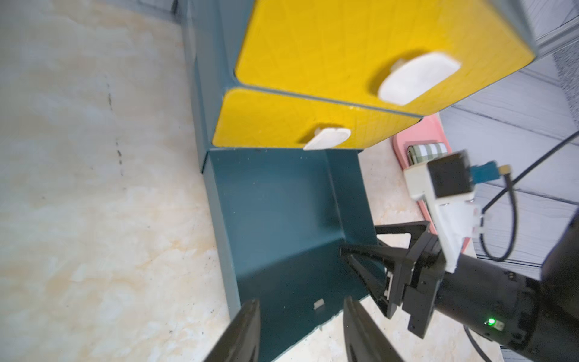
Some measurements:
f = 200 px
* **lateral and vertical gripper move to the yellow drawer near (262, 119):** left: 2.1 cm and up: 6.7 cm
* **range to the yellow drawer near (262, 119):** 13.2 cm
